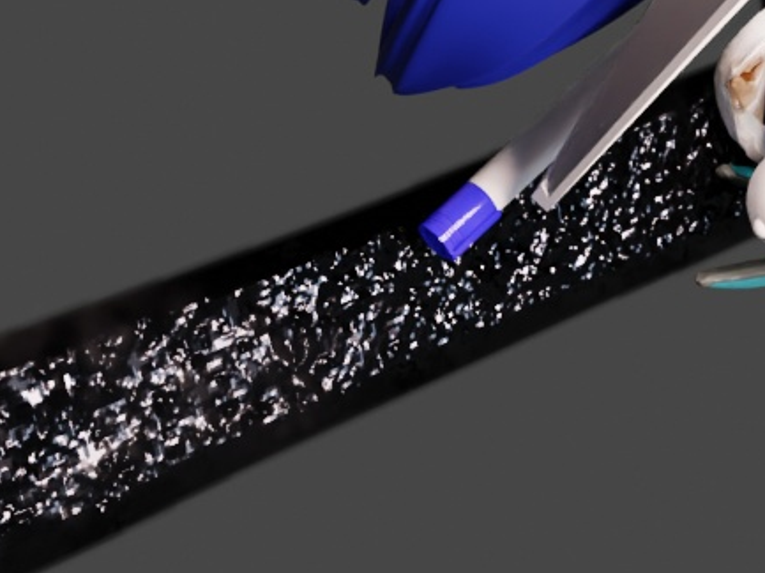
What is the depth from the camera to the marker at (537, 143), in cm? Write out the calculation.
Opposite edges: (422, 237), (622, 45)
True span across the view ≈ 11.7 cm
Span in pixels = √((622 - 422)² + (237 - 45)²) = 277 px
Focal length ≈ 1620 px
Distance from the camera = focal length · true span / span in pixels = 1620 · 11.7 / 277 = 68.4 cm
